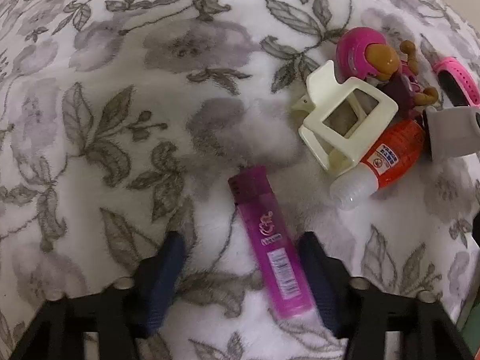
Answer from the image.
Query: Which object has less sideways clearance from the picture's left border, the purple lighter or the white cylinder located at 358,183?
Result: the purple lighter
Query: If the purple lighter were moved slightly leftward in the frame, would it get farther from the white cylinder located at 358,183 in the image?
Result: yes
